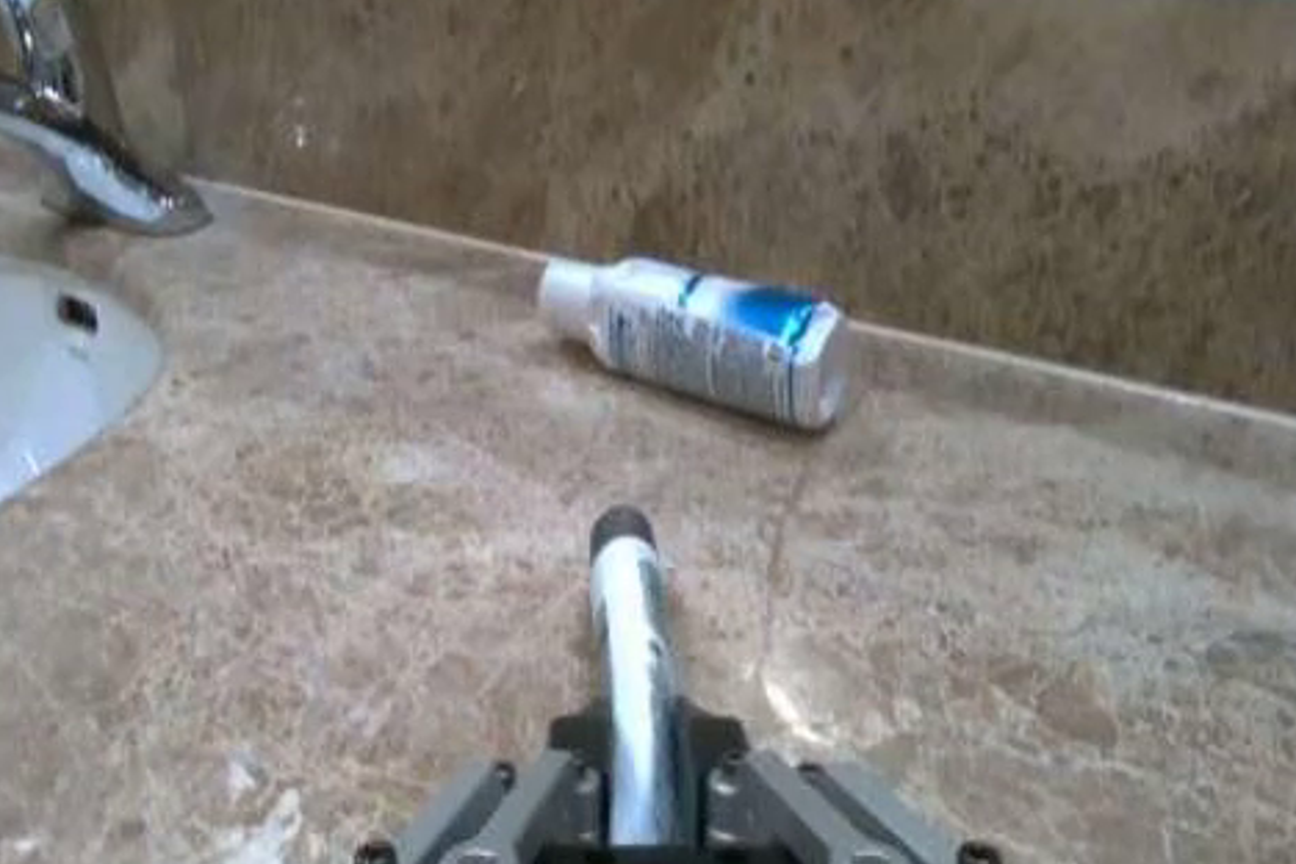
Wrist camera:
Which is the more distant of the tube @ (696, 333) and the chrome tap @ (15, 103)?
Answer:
The chrome tap.
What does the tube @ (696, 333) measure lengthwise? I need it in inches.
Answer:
Looks like 5.6 inches.
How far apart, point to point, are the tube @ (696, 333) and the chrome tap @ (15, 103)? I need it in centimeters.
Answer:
About 43.9 centimeters, straight-line.
